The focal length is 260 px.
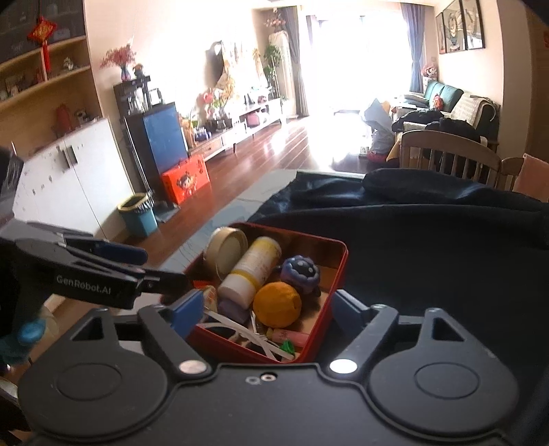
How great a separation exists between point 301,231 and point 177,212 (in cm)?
191.0

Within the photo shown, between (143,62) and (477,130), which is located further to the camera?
(143,62)

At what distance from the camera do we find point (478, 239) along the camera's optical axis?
1.111ft

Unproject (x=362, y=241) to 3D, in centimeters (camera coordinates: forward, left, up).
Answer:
(40.3, -15.4, -1.0)

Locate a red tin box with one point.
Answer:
[337,271]

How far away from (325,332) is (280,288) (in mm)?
75

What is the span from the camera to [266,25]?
3.489 m

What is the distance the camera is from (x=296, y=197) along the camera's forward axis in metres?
0.527

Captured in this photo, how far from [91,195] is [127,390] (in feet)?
6.587

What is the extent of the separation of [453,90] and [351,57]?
7.862 feet

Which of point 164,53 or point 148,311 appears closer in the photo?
point 148,311

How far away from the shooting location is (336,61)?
12.382ft

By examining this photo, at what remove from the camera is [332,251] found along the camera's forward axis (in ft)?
1.117

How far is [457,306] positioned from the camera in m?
0.270

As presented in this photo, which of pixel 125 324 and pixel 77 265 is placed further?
pixel 77 265

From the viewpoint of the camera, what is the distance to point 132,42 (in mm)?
1701

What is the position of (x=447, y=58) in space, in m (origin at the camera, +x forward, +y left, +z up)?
(2.282, -2.535, 2.501)

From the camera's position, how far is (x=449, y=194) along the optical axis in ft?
1.363
